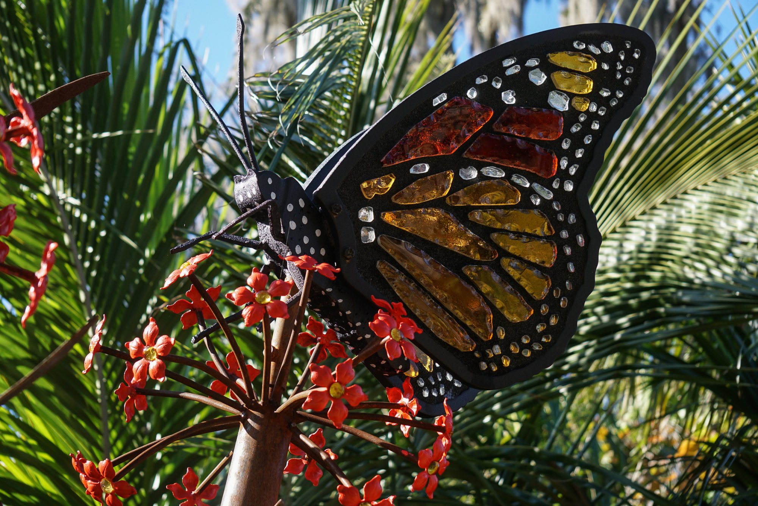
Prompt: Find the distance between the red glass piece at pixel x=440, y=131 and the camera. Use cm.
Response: The camera is 300.6 cm from the red glass piece at pixel x=440, y=131.

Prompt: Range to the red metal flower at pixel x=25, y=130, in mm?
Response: About 2102 mm from the camera.

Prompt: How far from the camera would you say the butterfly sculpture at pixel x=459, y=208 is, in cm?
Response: That's 310.9 cm.

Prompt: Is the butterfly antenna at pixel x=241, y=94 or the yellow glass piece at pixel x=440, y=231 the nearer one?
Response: The butterfly antenna is the nearer one.

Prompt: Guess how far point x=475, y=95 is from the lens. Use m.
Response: Maybe 2.992 m.

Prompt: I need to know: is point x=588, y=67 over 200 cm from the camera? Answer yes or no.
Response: Yes

